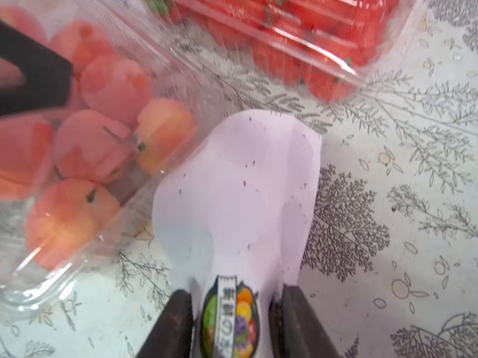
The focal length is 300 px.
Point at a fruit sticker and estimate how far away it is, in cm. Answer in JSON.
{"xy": [229, 323], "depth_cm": 7.3}
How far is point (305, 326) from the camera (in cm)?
7.5
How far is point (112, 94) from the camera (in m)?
0.18
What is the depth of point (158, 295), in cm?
17.1
